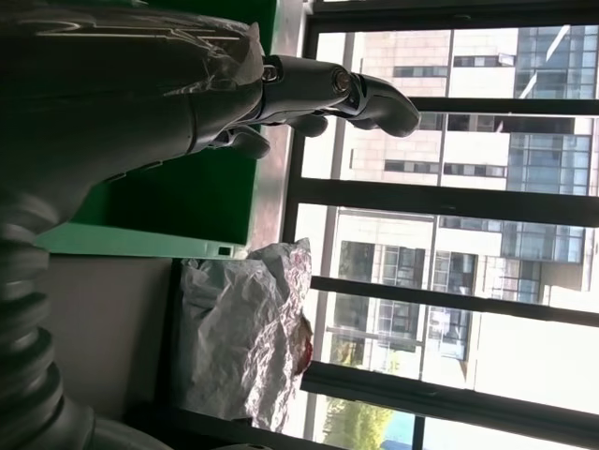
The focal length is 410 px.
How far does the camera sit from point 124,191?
1.182ft

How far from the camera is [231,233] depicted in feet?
1.168

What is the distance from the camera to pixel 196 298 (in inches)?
15.23

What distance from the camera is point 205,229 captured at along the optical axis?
1.172ft

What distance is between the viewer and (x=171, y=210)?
1.179 feet

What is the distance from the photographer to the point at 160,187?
361 millimetres

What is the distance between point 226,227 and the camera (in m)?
0.356
